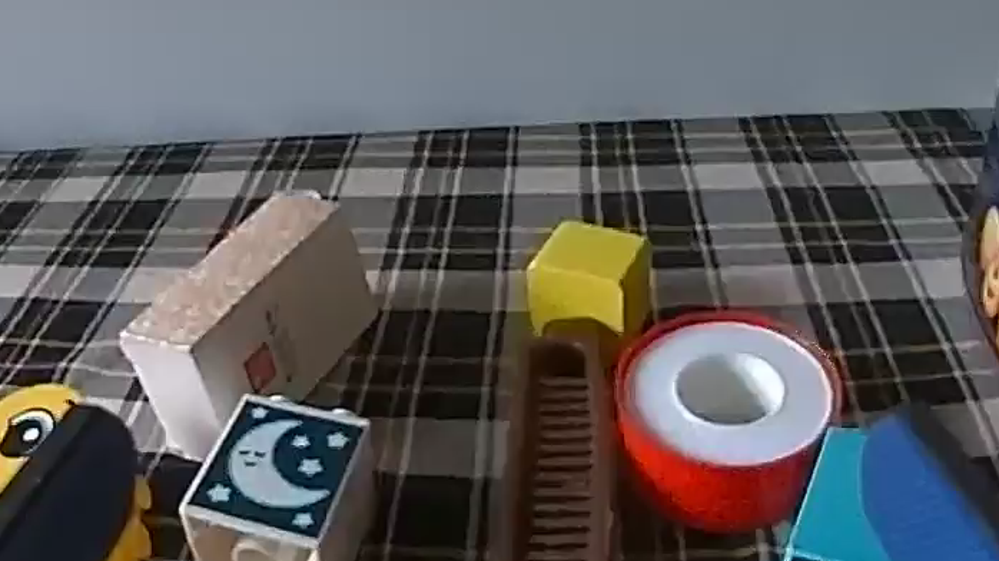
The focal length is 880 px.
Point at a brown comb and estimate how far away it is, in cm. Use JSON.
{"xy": [557, 500], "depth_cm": 18.6}
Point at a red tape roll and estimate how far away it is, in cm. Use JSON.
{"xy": [723, 397], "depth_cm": 20.6}
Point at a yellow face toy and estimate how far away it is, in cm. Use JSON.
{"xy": [0, 441], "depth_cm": 17.9}
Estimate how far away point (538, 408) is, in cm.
21.3
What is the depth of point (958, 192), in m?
0.306
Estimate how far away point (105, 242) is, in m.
0.316
